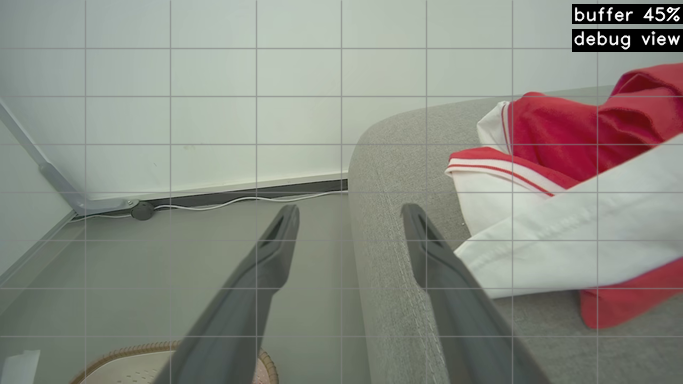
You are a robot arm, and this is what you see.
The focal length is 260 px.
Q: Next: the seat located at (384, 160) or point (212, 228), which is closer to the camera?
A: the seat located at (384, 160)
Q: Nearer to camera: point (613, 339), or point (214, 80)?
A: point (613, 339)
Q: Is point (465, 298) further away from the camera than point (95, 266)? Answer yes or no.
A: no
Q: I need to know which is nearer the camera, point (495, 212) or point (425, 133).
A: point (495, 212)
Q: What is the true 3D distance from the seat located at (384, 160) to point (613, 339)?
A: 235 mm
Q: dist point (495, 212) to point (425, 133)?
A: 190 mm
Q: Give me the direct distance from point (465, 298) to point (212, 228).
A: 783 mm
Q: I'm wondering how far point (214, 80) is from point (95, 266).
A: 582 mm
